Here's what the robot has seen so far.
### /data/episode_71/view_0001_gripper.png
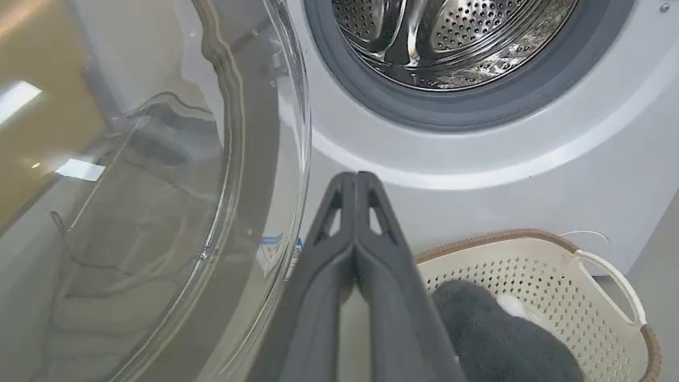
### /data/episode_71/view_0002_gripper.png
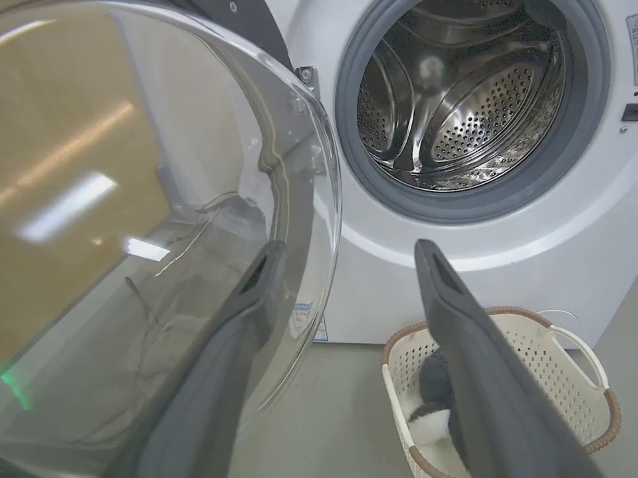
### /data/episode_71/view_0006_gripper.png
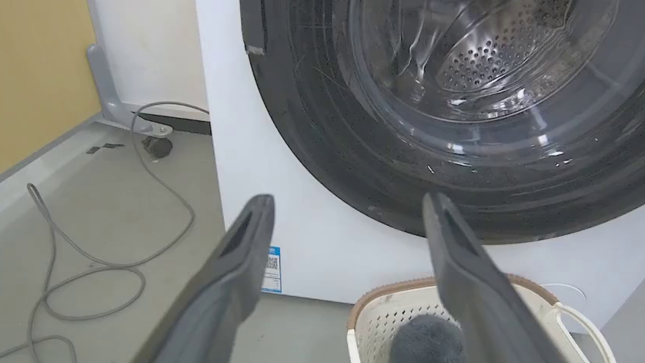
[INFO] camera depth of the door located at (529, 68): 40 cm
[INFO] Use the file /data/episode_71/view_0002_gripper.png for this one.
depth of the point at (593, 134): 37 cm
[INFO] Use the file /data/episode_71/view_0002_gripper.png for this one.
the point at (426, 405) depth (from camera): 51 cm
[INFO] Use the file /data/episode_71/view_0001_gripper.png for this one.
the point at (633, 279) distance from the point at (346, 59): 62 cm
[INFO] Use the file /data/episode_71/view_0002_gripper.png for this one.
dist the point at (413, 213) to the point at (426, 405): 31 cm
